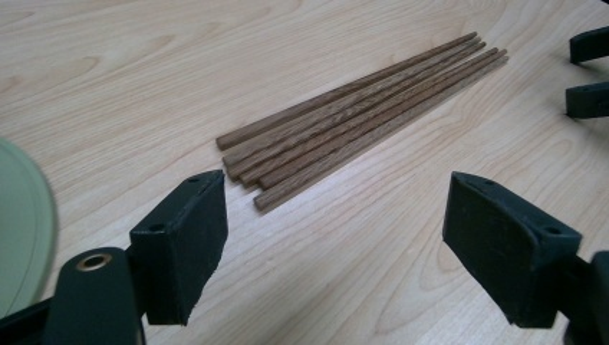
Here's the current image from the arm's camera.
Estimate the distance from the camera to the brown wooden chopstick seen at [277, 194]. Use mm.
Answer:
155 millimeters
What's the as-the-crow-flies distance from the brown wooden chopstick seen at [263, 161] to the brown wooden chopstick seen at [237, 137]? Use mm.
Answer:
21 millimeters
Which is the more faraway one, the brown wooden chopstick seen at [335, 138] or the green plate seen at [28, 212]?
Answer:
the brown wooden chopstick
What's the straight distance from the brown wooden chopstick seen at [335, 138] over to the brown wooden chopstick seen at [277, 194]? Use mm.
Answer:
50 millimeters
